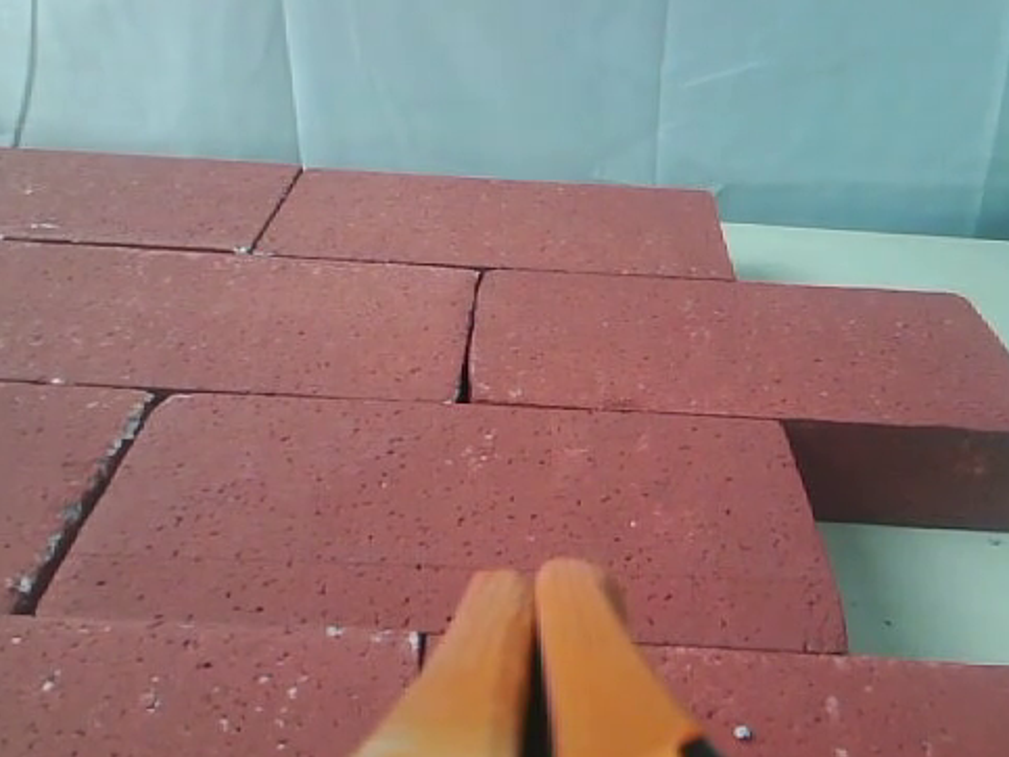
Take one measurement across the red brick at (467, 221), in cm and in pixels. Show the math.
True size: about 23.4 cm
Edges: (280, 211), (722, 235)
Size in pixels = sqrt((722 - 280)^2 + (235 - 211)^2) = 443 px
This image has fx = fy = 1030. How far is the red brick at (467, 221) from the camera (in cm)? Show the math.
Depth = focal length * true size / size in pixels = 1030 * 23.4 / 443 = 54.4 cm
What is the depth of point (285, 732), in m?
0.264
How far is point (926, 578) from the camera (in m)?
0.408
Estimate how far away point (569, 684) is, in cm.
8.9
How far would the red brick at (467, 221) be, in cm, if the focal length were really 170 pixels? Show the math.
Depth = focal length * true size / size in pixels = 170 * 23.4 / 443 = 9.0 cm
